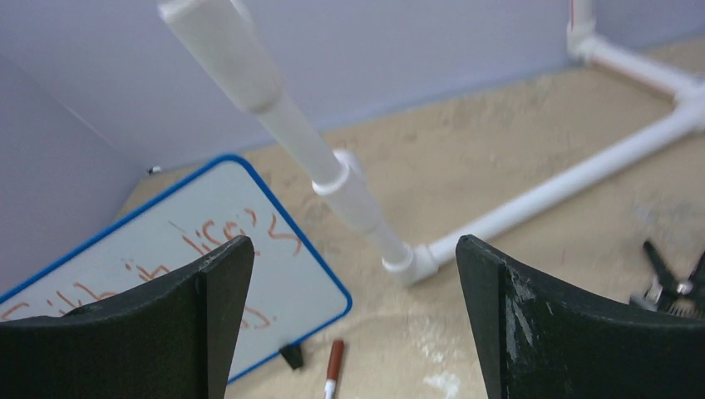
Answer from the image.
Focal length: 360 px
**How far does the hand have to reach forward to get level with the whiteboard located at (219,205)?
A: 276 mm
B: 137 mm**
B: 137 mm

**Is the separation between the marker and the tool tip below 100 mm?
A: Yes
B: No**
B: No

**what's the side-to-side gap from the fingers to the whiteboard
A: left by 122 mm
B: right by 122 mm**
A: left by 122 mm

